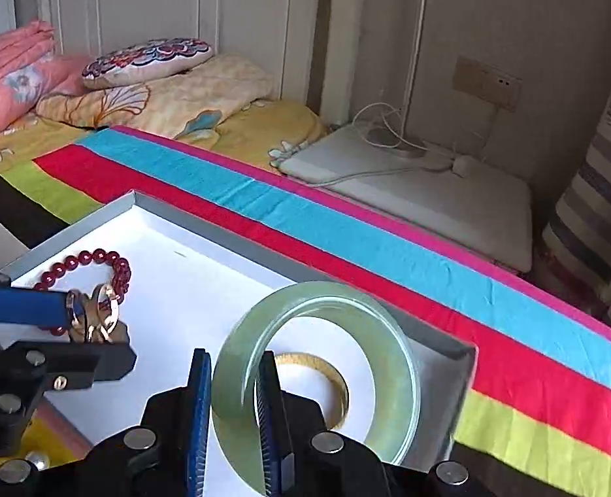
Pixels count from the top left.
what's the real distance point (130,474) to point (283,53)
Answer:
115.5 cm
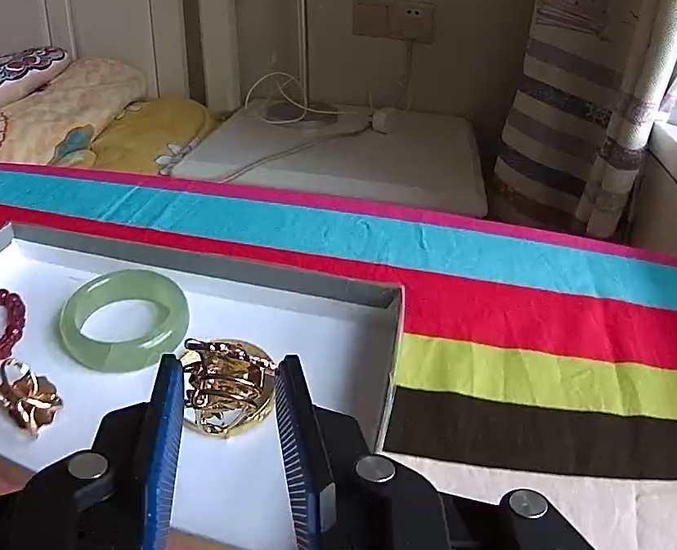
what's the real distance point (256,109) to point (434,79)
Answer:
39.7 cm
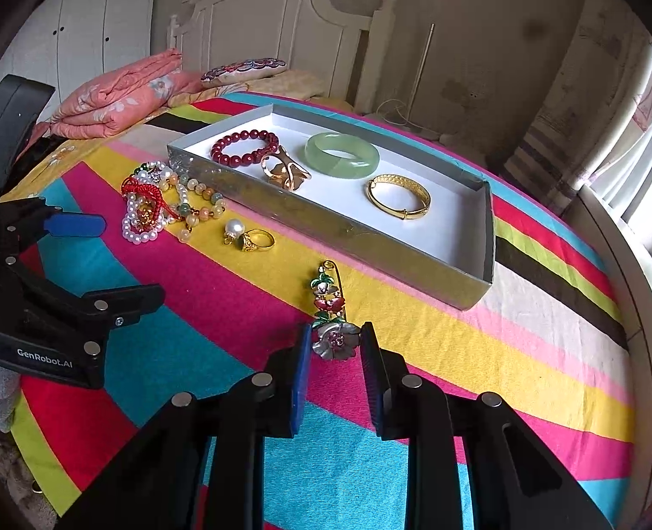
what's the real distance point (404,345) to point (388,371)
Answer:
6.5 cm
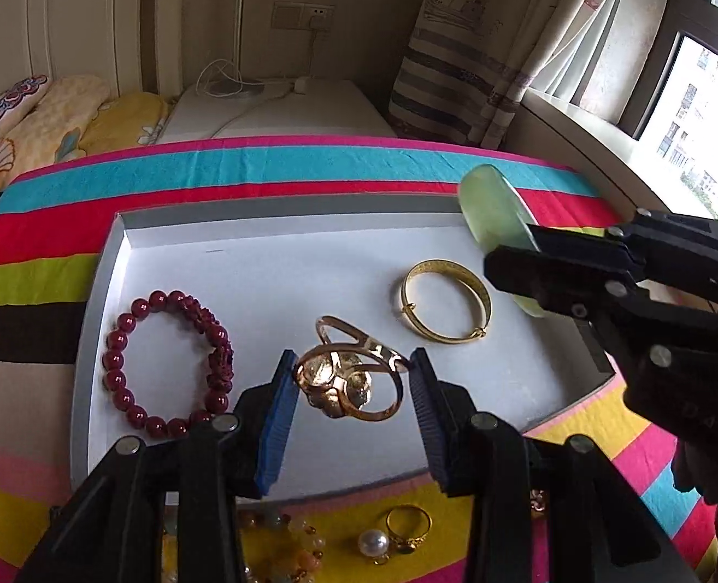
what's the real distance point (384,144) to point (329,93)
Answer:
59.3 cm
